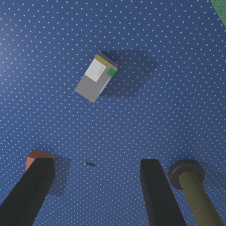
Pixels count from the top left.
### What is the current distance between the fingertips and the box at (96, 77)? [cm]
The fingertips are 24.4 centimeters from the box at (96, 77).

### What is the current distance between the fingertips and the bolt? [cm]
The fingertips are 37.1 centimeters from the bolt.

